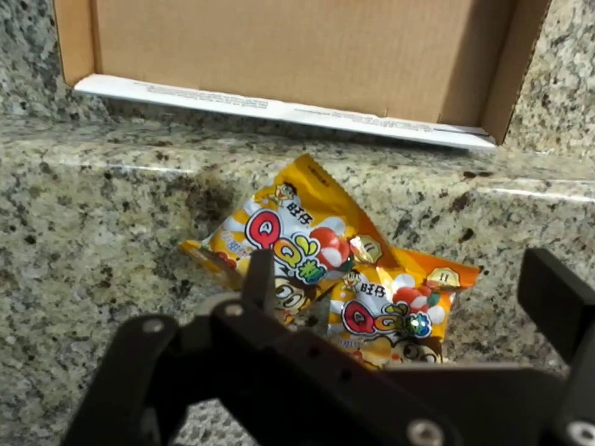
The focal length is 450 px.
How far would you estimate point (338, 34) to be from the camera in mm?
345

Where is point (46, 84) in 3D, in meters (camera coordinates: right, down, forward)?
(-0.199, -0.110, 0.370)

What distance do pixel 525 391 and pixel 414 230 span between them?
0.660 feet

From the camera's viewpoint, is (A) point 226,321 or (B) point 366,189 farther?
(B) point 366,189

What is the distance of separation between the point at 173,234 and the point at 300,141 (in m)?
0.136

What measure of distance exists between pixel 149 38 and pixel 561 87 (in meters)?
0.324

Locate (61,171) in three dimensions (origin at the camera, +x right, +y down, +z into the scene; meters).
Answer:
(-0.140, -0.031, 0.277)

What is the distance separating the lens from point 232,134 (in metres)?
0.374

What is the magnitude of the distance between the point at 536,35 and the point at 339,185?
177mm

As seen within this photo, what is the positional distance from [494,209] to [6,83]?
379 millimetres

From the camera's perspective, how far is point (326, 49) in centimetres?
35.0

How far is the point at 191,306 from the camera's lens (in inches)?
12.40

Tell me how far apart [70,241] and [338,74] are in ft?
0.745

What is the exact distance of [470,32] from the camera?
1.115 feet

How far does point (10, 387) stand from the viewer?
13.72 inches

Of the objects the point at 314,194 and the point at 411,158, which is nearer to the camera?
the point at 314,194

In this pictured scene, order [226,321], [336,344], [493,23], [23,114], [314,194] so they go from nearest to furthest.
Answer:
[226,321] → [314,194] → [336,344] → [493,23] → [23,114]

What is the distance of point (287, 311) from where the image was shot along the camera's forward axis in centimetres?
30.3

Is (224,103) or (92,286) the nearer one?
(92,286)

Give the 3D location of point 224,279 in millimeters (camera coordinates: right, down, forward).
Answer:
(-48, 37, 303)

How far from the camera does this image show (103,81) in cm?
35.1

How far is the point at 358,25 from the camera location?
341 millimetres

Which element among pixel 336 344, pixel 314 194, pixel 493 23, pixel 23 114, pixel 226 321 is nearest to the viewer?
pixel 226 321
